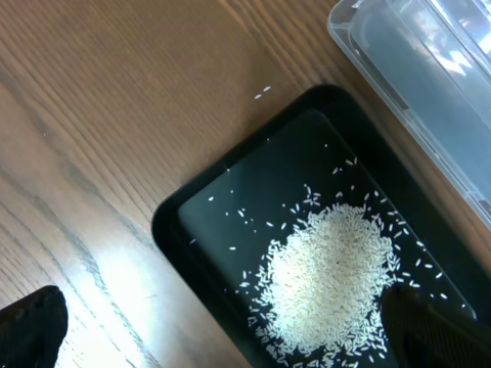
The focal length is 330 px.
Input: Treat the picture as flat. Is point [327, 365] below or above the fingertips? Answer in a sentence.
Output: In the picture, point [327, 365] is below the fingertips.
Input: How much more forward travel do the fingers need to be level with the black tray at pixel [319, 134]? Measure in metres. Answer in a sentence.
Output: The along-axis distance from the fingertips to the black tray at pixel [319, 134] works out to 0.210 metres.
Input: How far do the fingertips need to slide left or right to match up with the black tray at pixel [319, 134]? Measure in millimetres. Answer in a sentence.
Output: For the fingers to line up with the black tray at pixel [319, 134], the hand should shift 86 millimetres to the right.
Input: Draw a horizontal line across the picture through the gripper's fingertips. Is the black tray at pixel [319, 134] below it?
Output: No.
